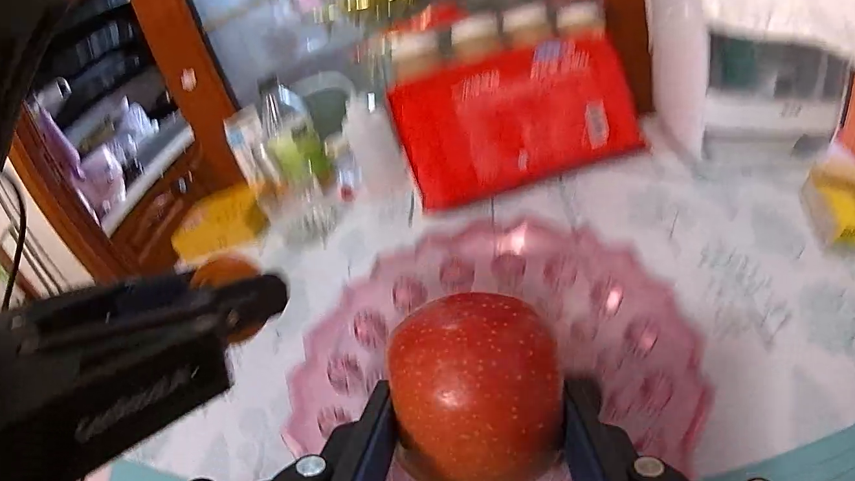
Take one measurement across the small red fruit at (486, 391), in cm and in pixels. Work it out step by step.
Actual size: about 4.6 cm
Opposite edges: (394, 408), (561, 378)
Size in the image = sqrt((561 - 394)^2 + (408 - 378)^2) = 170 px
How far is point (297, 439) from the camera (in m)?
0.226
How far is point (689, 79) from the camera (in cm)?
34.9
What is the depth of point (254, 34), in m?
0.465
